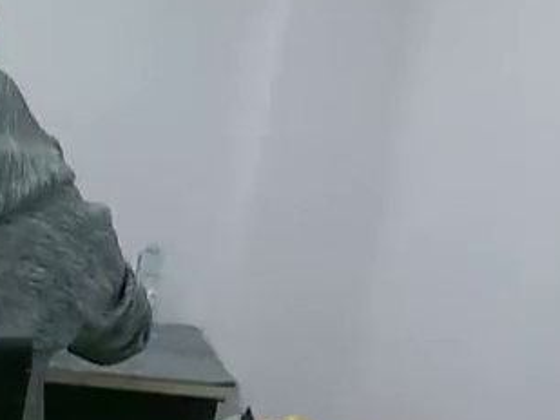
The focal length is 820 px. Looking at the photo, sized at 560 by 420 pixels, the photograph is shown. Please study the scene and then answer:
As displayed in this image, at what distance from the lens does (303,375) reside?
142.1 cm

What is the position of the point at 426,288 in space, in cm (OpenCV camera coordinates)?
(20.5, 11.0, 114.0)

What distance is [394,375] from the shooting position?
1199mm

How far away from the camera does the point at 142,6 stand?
5.262 feet

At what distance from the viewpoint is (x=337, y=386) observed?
4.396 ft

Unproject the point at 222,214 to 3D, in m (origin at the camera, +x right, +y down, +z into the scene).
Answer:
(-0.115, 0.009, 1.643)

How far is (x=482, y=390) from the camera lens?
100.3 cm

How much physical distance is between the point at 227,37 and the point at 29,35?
364mm

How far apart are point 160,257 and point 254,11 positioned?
1.683 feet

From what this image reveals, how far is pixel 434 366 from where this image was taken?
1.108 m

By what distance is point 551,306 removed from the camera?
0.902 metres

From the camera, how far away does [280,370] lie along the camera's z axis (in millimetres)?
1475

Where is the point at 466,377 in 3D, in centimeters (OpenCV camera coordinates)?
(24.0, 21.5, 103.8)

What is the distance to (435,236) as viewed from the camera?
113.2 centimetres
